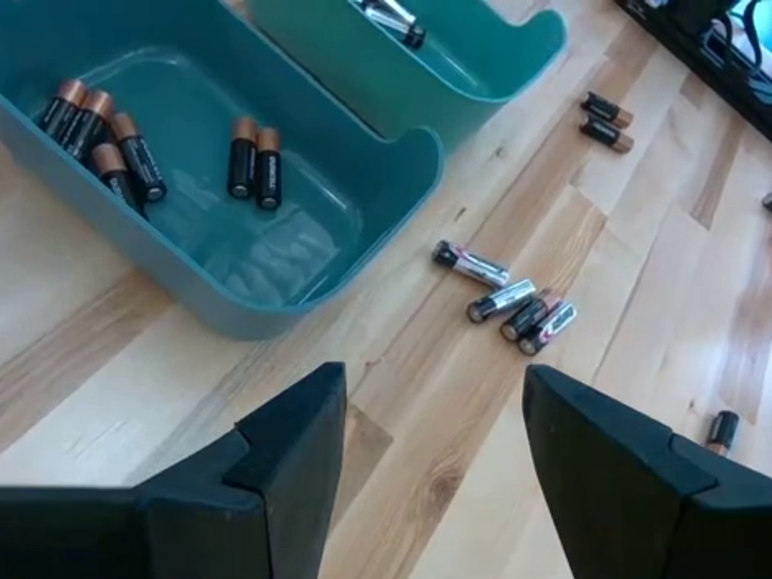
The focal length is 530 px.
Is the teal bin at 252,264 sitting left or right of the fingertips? Left.
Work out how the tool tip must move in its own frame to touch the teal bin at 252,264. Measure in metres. Left: 0.085 meters / down: 0.024 meters / forward: 0.178 meters.
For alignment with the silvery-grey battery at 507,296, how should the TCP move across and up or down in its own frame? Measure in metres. Right: 0.062 meters / down: 0.056 meters.
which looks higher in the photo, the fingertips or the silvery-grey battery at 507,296 The silvery-grey battery at 507,296.
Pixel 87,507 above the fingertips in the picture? No.
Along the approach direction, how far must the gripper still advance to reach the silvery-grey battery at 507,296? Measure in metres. Around 0.217 meters.
